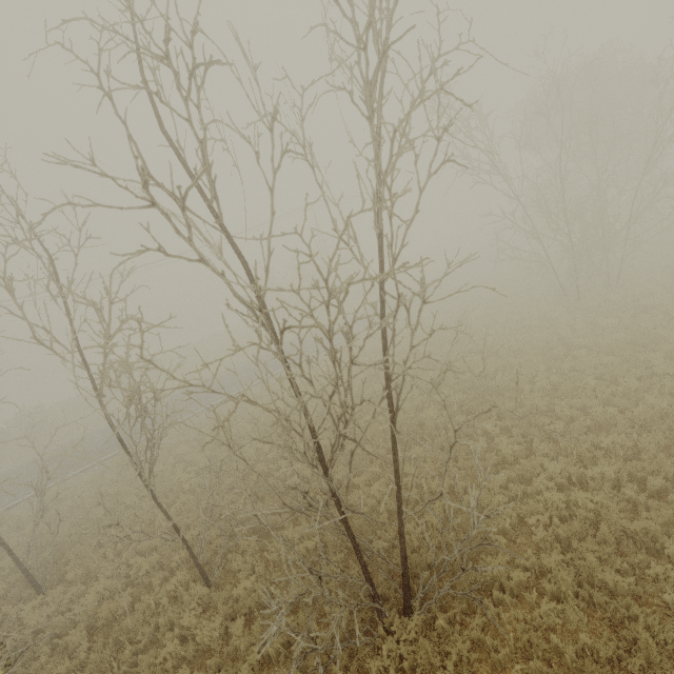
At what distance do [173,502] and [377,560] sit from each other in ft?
28.7

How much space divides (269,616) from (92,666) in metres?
3.87

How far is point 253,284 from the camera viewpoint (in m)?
4.74

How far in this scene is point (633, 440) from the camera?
28.6 ft

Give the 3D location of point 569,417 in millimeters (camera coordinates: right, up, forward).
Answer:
(6923, -2402, 10047)

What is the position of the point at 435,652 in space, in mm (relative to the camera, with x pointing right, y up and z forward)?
(1632, -5228, 5586)

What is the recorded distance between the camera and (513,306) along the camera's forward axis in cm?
1989

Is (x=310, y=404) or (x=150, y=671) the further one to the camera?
(x=310, y=404)

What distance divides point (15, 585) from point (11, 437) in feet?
78.7

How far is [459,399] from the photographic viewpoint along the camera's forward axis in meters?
12.9

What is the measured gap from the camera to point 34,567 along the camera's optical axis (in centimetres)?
1173

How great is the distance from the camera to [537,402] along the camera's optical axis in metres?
10.7

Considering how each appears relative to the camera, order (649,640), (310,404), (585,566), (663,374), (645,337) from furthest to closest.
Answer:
1. (310,404)
2. (645,337)
3. (663,374)
4. (585,566)
5. (649,640)

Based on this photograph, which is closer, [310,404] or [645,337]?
[645,337]

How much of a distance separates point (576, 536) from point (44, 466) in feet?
46.8

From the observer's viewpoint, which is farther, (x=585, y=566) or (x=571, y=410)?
(x=571, y=410)

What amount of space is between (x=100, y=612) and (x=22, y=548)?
6.85 metres

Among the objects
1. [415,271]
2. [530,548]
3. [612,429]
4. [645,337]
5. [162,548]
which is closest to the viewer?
[530,548]

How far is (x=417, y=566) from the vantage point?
7148 millimetres

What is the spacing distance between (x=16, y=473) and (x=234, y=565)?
68.0 ft

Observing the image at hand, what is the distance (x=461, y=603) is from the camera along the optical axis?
20.9 feet

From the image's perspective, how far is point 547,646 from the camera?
528 cm
